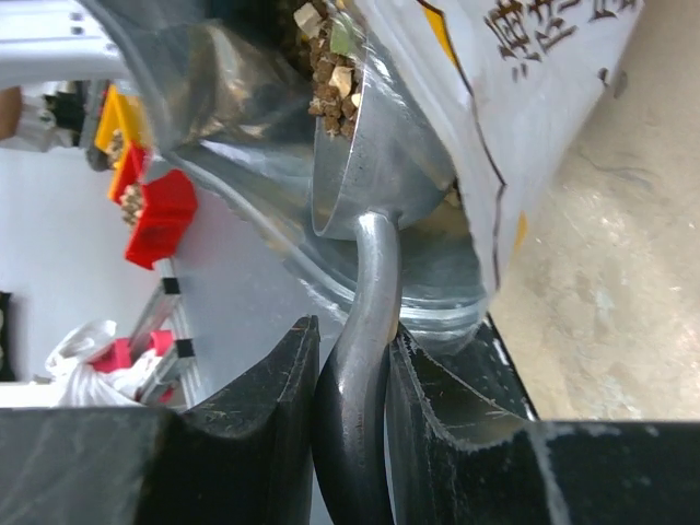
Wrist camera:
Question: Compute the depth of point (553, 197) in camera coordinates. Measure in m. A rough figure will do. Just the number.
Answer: 0.29

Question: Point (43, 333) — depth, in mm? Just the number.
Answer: 2161

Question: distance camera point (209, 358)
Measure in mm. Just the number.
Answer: 689

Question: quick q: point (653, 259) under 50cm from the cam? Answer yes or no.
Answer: yes

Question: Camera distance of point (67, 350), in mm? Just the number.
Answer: 919

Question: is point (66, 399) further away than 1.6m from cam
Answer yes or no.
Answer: no

